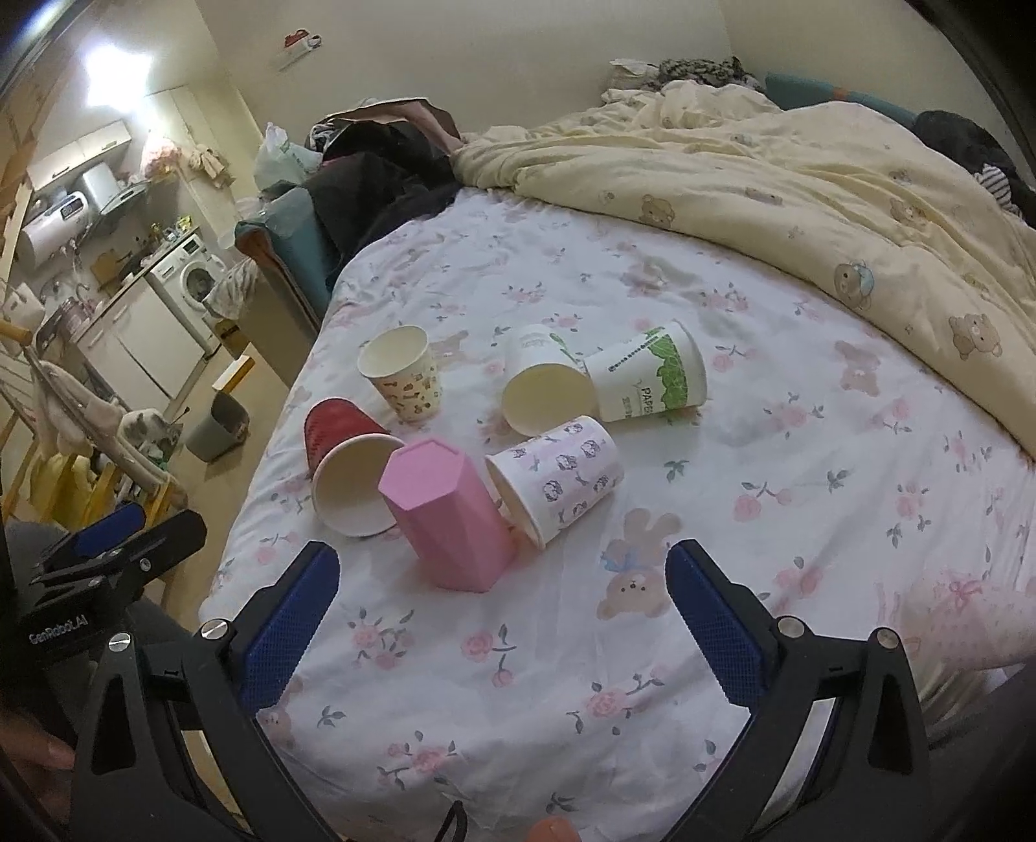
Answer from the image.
(1) Would you say the pink cup located at [444, 510] is wider than 9 cm?
Options: Yes | No
Solution: No
(2) Which one is less deep in the scene, the white floral bedsheet located at [833, 475] or the cream blanket located at [782, 200]?
Options: the white floral bedsheet | the cream blanket
Solution: the white floral bedsheet
(3) How far is the pink cup located at [444, 510] from the cream blanket located at [782, 200]?
Options: 53 cm | 20 cm | 33 cm | 12 cm
Solution: 53 cm
(4) distance from camera to the pink cup located at [444, 510]?
Options: 14 cm | 10 cm | 20 cm
Solution: 20 cm
